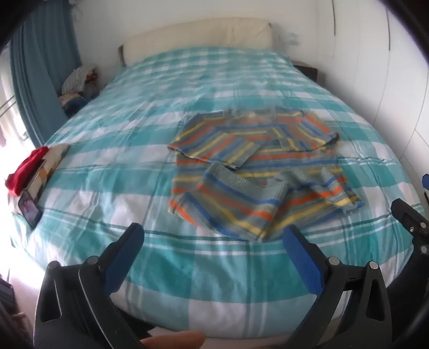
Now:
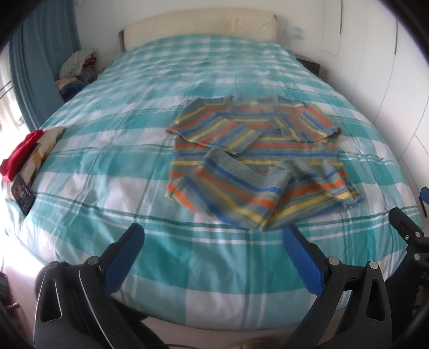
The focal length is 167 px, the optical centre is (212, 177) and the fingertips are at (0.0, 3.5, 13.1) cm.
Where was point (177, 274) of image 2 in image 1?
[180, 285]
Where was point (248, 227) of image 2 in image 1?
[248, 239]
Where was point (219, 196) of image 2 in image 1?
[219, 210]
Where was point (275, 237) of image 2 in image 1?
[275, 247]
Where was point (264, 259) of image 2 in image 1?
[264, 268]
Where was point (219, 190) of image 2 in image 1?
[218, 204]
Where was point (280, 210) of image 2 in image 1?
[279, 220]
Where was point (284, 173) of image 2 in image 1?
[282, 184]
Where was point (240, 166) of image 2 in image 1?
[239, 180]
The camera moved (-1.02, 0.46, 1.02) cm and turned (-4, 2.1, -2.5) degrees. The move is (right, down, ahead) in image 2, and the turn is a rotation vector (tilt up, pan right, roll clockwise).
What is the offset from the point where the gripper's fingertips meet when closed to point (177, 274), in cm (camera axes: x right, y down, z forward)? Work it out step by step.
Match in image 1: (180, 285)
Lens distortion: too large to triangulate
Depth ≈ 18.5 cm
Right of the camera ≈ -4.5 cm
Down from the camera ≈ 12.4 cm
Offset = (right, down, depth) - fingertips = (-4.5, 12.4, 18.5) - (0.0, 3.5, 13.1) = (-4.5, 8.9, 5.4) cm
Between the fingers? no
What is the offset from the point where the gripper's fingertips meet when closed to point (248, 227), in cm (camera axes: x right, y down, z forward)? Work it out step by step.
Match in image 1: (248, 239)
Lens distortion: too large to triangulate
Depth ≈ 21.4 cm
Right of the camera ≈ 4.9 cm
Down from the camera ≈ 6.7 cm
Offset = (right, down, depth) - fingertips = (4.9, 6.7, 21.4) - (0.0, 3.5, 13.1) = (4.9, 3.2, 8.3) cm
Between the fingers? no
